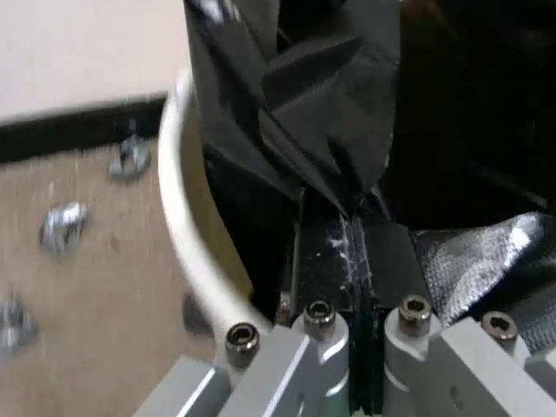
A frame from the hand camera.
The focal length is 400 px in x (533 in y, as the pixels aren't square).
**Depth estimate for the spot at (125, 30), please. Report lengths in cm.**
53.4

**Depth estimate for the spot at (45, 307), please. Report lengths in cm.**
46.8

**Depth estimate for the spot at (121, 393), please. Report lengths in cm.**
42.0

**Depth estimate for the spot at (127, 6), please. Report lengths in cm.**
51.7

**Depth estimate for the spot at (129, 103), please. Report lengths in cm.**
58.8

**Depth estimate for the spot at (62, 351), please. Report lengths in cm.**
44.2

